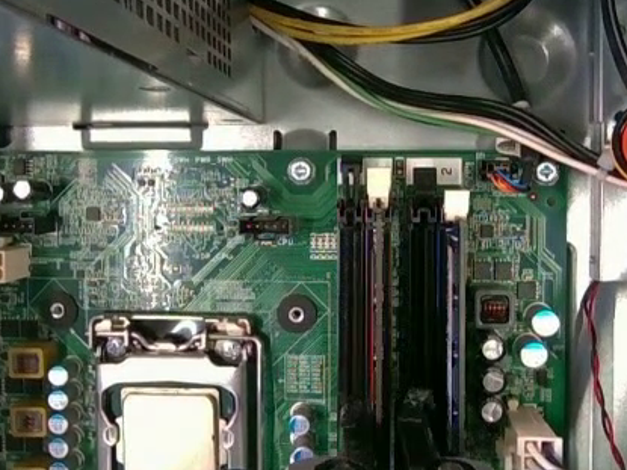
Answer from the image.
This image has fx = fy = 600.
Between the processor socket near (x=168, y=435) and the green motherboard near (x=168, y=216), what's the distance? Report lengths in millimeters.
The green motherboard near (x=168, y=216) lies at a distance from the processor socket near (x=168, y=435) of about 66 mm.

What's the range from the camera to the point at (x=546, y=213)? Report lengths in millimeters.
The depth at the point at (x=546, y=213) is 173 mm.

Farther one, the point at (x=455, y=372) or the point at (x=244, y=254)?
Of the point at (x=455, y=372) and the point at (x=244, y=254), the more remote from the camera is the point at (x=244, y=254).

Between the point at (x=325, y=313) and the point at (x=239, y=12), how far is it? Report lengths in millimeters.
The actual distance between the point at (x=239, y=12) and the point at (x=325, y=313) is close to 89 mm.

distance camera the green motherboard near (x=168, y=216)
Report lengths in millimeters.
The distance between the lens and the green motherboard near (x=168, y=216) is 186 mm.

